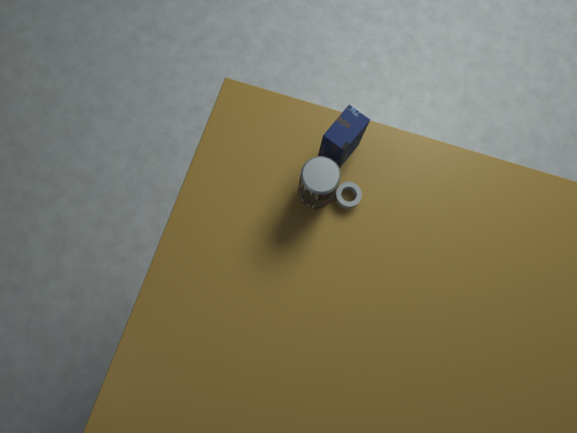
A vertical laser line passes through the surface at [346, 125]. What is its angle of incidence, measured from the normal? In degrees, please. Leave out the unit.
0
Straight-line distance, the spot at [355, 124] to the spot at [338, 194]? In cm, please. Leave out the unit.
15
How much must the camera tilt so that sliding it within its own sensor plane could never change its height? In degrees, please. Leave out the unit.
14
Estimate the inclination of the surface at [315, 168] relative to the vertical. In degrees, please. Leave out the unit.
90
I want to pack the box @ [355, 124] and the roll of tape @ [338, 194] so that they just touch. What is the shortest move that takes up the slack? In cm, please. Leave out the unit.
3
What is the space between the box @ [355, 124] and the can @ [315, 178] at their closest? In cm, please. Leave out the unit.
2
